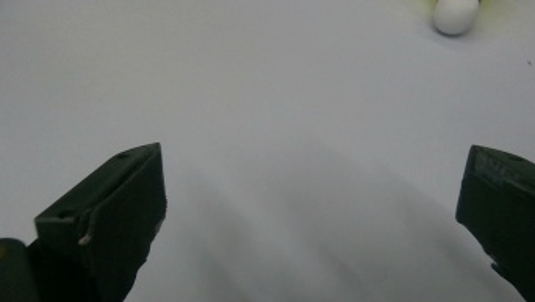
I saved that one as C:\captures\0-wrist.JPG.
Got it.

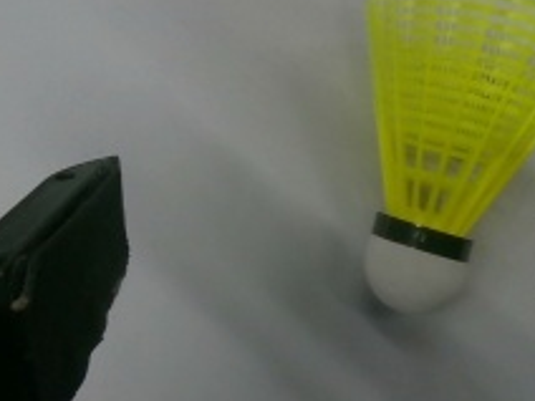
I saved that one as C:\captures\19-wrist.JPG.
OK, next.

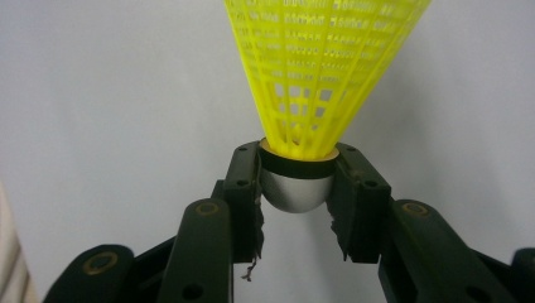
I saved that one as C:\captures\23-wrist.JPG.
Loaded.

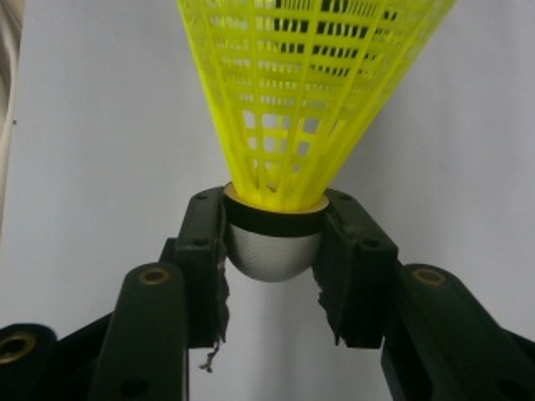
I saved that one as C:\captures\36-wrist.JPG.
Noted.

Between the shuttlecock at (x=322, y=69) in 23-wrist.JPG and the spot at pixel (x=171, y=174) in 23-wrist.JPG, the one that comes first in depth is the shuttlecock at (x=322, y=69) in 23-wrist.JPG.
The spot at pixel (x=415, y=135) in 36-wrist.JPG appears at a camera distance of 221mm.
